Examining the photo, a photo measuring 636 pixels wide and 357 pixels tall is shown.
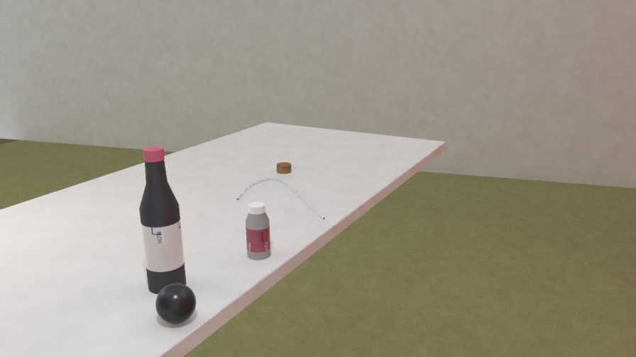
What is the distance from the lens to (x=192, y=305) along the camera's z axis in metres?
0.770

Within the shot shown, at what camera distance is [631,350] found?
6.774ft

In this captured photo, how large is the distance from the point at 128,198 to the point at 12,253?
0.322m

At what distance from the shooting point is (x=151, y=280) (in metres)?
0.860

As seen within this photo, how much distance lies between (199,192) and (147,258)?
49.5 centimetres

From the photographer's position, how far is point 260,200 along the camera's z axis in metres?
1.278

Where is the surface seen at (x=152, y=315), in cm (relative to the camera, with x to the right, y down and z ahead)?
(-24.3, 20.3, 80.4)

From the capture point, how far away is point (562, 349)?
6.801 ft

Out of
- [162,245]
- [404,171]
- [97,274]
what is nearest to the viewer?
[162,245]

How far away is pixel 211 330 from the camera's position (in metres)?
0.804

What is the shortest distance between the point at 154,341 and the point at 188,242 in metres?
0.327

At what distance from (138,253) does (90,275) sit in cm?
10.1

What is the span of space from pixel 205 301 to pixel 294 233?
0.290m

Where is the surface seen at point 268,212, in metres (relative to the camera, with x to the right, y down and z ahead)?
(-0.109, 0.074, 1.203)

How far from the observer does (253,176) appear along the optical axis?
145.4cm

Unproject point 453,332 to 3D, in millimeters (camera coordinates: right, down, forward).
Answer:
(545, 619, 2187)

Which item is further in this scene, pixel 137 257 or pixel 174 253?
pixel 137 257

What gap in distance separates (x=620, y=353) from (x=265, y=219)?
174.2 cm

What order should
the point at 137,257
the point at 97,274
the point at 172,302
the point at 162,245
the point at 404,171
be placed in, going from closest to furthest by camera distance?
the point at 172,302 < the point at 162,245 < the point at 97,274 < the point at 137,257 < the point at 404,171

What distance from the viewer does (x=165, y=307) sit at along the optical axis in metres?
0.755

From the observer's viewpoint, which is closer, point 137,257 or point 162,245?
point 162,245

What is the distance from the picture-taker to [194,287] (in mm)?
884

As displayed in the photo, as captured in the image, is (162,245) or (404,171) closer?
(162,245)
